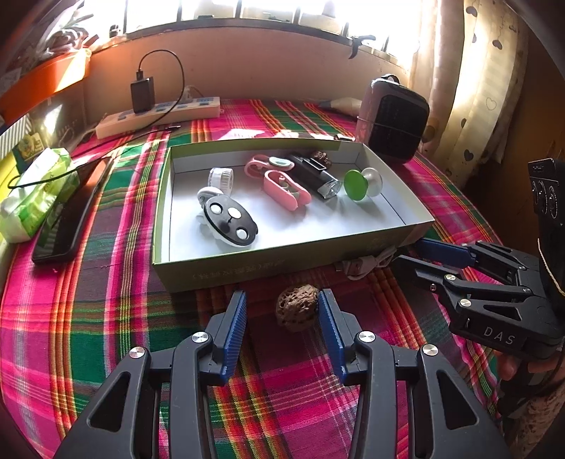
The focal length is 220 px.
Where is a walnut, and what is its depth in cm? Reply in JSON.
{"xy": [297, 303], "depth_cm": 11.6}
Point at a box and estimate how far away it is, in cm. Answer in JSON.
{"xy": [338, 228], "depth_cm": 19.6}
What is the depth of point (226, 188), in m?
0.18
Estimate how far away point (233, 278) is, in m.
0.14
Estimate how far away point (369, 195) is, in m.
0.23
